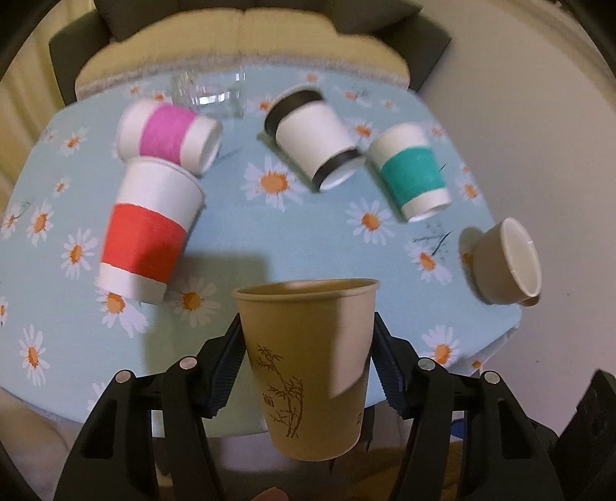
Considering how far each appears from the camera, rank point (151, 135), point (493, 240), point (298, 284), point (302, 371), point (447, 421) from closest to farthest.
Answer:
point (447, 421) < point (302, 371) < point (298, 284) < point (151, 135) < point (493, 240)

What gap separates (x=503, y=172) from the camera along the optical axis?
469 mm

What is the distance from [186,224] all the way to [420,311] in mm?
219

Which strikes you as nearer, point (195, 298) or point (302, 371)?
point (302, 371)

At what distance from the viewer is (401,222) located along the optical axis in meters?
0.244

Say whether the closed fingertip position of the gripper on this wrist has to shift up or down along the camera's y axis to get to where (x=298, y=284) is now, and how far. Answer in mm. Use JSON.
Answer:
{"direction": "up", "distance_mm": 21}

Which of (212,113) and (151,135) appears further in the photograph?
(212,113)

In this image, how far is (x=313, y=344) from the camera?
0.260 feet

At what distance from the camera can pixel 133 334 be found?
145mm

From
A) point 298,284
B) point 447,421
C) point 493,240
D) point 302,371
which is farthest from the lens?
point 493,240

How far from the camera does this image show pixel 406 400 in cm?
6.3

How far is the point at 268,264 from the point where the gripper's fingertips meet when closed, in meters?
0.078

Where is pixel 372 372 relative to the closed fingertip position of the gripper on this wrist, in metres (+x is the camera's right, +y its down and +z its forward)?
(0.054, 0.062, 0.050)

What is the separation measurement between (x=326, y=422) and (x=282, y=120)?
0.746 ft

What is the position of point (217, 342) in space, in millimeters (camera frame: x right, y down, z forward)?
(-38, 34, 88)

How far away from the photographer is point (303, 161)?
0.205 m

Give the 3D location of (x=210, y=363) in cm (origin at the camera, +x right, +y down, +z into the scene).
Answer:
(-3.6, 3.8, 7.6)

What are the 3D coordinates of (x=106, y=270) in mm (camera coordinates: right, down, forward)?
(-130, 8, 110)

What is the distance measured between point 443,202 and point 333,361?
19.4cm

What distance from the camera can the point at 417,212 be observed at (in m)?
0.212

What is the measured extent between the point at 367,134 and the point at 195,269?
0.272 metres

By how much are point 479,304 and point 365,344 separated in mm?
235

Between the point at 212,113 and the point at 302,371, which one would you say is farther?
the point at 212,113

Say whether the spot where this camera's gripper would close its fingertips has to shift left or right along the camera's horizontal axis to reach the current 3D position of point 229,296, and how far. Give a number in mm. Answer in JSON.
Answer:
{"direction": "left", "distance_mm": 62}

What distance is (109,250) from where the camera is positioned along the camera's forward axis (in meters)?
0.113

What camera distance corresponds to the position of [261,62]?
48.0 cm

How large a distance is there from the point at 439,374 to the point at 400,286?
6.07 inches
